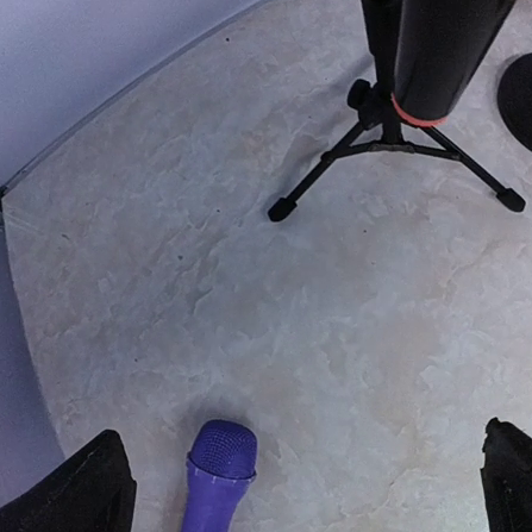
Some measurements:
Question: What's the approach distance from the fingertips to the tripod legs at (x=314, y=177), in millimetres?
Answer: 229

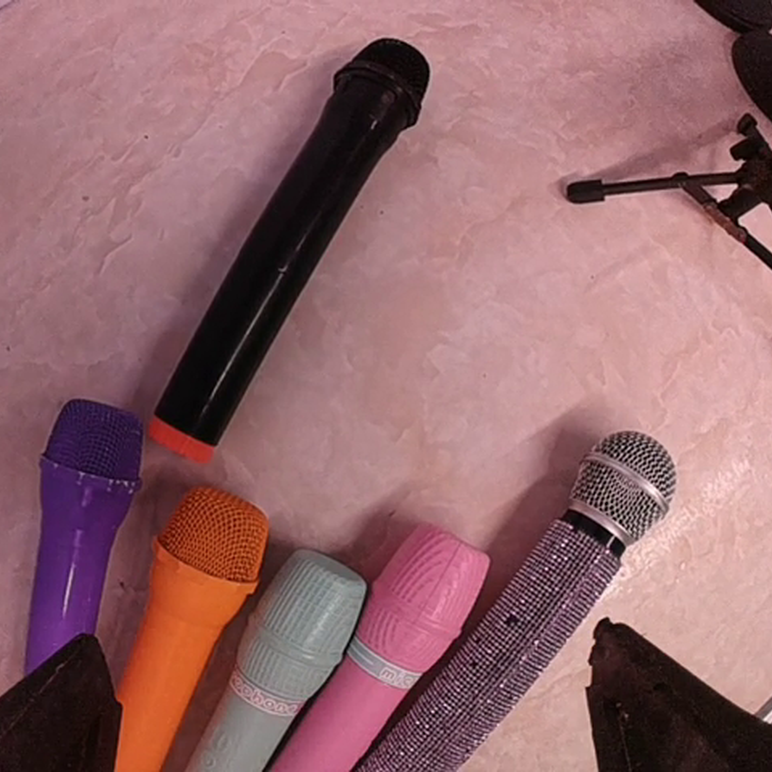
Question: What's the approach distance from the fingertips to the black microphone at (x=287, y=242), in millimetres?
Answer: 194

